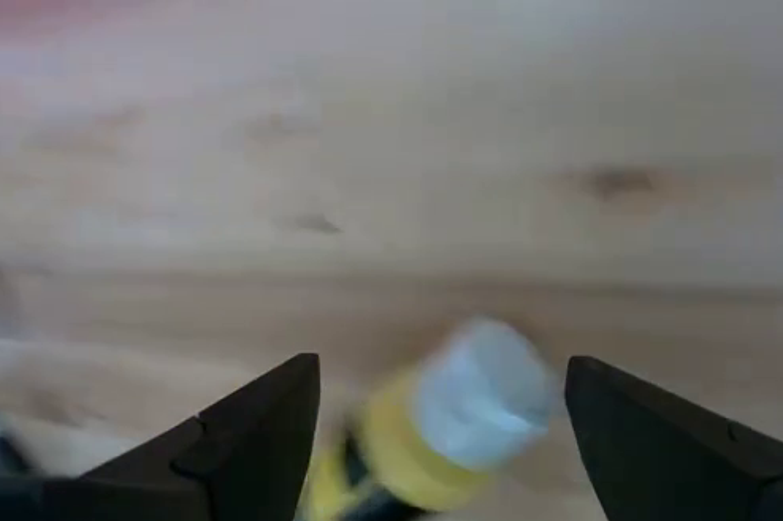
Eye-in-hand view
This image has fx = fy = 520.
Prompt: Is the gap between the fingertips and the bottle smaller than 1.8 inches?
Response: yes

